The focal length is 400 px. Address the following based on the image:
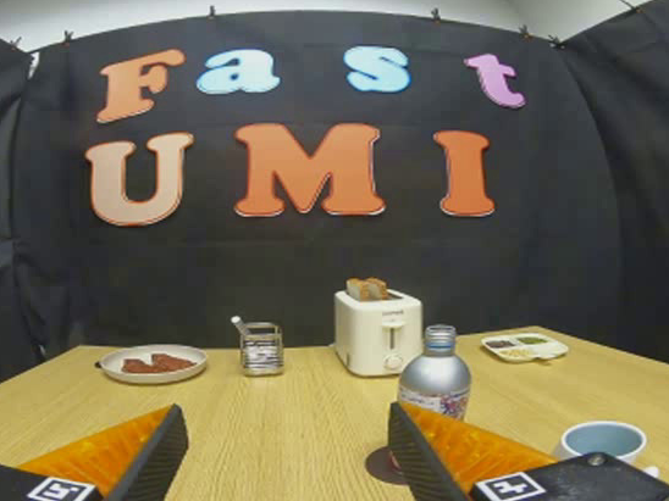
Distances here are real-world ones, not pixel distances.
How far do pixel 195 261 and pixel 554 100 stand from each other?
1064 mm

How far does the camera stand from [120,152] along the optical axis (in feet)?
2.732

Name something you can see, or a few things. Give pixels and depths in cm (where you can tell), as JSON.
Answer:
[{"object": "cup", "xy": [602, 439]}, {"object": "plate", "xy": [154, 363], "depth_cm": 65.8}, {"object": "toaster", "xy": [377, 332], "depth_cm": 61.4}, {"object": "dark round coaster", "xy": [383, 465], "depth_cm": 32.4}, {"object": "small rack", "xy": [259, 349], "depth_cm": 64.3}]

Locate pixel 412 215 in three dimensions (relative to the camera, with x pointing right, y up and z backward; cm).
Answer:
(17.4, 9.1, -87.8)

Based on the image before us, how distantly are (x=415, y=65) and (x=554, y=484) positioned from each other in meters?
1.021

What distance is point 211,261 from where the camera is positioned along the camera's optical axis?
0.848 meters

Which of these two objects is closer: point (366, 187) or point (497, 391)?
point (497, 391)

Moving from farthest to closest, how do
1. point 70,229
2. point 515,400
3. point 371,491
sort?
point 70,229 > point 515,400 > point 371,491

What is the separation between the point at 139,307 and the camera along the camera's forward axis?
0.837 metres

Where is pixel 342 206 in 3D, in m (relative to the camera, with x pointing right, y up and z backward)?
(0.019, 0.110, -0.867)

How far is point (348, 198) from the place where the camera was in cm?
86.8

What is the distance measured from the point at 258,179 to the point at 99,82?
0.546m

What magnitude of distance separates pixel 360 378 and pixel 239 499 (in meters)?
0.379

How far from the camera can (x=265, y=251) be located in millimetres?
856

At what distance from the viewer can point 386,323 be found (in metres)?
0.611

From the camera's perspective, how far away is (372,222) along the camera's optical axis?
2.861ft

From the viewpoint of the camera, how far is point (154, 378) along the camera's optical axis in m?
0.575

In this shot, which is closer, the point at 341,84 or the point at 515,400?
the point at 515,400
